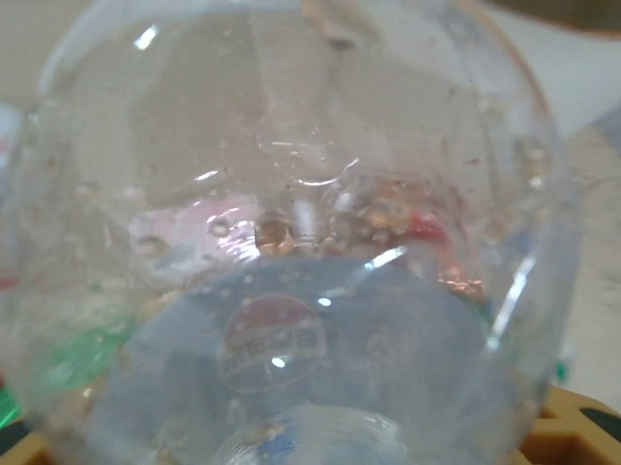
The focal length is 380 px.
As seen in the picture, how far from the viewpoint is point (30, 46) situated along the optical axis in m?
0.378

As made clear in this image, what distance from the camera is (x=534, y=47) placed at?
0.226 metres

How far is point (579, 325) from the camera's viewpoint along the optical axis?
41.3 cm

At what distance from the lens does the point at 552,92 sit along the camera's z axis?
0.249m

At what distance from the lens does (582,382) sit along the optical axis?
1.261 ft

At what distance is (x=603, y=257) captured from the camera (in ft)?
1.531

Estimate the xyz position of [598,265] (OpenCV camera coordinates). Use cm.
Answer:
(35.7, 4.4, 45.8)

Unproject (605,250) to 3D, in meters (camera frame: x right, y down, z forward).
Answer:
(0.379, 0.026, 0.473)

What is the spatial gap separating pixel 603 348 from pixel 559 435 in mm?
465

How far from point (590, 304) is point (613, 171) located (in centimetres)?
23.9

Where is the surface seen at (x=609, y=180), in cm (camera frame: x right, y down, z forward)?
(43.4, -7.1, 53.5)

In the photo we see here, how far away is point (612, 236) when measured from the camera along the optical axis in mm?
487

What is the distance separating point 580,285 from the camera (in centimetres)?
43.8

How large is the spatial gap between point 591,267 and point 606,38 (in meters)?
0.340

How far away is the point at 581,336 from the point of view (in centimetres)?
40.7

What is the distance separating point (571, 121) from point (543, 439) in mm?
304

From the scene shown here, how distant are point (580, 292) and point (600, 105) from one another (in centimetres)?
25.5
